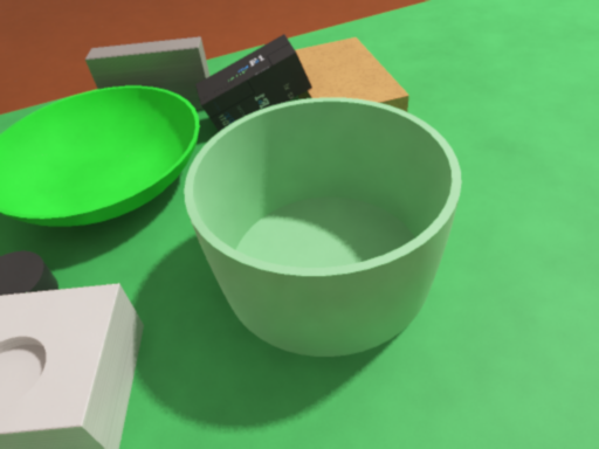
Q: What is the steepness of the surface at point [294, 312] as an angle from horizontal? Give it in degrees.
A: 86
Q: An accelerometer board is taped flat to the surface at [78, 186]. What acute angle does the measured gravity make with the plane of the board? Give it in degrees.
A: 90
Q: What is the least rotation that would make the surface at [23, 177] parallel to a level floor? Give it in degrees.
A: 37
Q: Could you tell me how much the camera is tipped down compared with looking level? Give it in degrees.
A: 45
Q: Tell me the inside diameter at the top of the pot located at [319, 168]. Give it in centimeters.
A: 14.6
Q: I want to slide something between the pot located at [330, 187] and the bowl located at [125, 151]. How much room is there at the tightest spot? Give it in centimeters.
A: 5.1
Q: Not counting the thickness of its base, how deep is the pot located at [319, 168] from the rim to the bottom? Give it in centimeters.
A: 8.3
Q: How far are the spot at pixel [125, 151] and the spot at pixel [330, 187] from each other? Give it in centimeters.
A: 20.4
